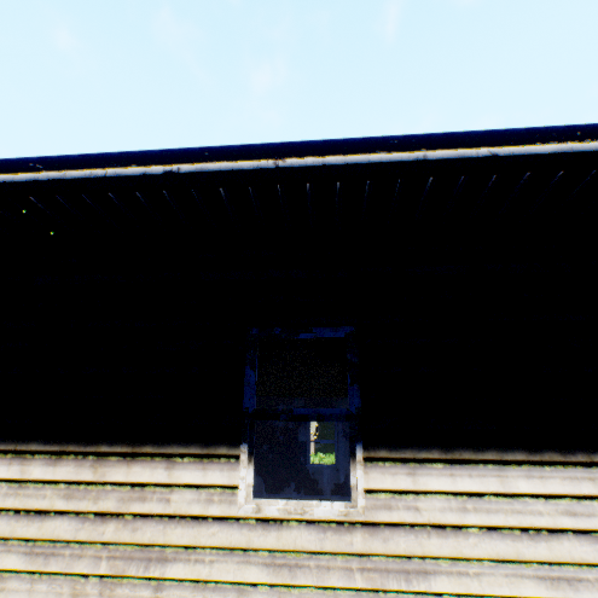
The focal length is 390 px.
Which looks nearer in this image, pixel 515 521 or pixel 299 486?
pixel 515 521

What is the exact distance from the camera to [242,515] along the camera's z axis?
3.06 meters

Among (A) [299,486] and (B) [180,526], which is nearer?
(B) [180,526]

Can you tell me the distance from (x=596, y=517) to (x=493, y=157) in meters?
2.78

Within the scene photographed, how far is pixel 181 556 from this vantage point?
2975 mm

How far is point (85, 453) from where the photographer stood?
3.33 m

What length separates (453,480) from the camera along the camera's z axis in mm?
3050

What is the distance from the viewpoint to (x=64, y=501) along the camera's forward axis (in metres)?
3.19

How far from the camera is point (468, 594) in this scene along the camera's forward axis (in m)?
2.75

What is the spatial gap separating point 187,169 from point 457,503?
328 centimetres

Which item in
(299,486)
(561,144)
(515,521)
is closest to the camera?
(561,144)

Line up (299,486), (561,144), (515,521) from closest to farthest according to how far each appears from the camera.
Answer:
(561,144)
(515,521)
(299,486)

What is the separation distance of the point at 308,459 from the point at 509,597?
10.3 metres

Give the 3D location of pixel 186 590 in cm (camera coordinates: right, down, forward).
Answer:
(-89, 230, 288)

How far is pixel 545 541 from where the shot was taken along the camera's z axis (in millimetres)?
2851

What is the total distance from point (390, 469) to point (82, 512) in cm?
264

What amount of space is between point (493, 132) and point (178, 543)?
384 centimetres

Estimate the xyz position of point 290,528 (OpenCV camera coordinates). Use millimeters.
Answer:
(-72, 1855, 2997)

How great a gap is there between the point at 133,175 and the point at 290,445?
11354 mm

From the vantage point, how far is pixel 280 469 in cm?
1234

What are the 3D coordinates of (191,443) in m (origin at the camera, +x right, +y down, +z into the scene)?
(-0.95, 1.28, 3.30)

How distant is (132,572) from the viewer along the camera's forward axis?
296 cm
